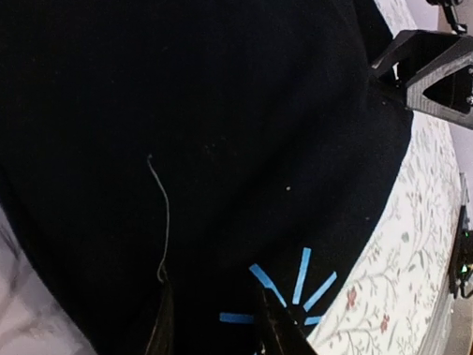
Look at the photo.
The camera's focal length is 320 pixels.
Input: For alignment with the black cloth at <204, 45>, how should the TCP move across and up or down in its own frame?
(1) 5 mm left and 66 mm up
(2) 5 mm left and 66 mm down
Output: (1)
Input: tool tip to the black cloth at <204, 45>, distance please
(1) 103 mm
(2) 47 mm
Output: (1)
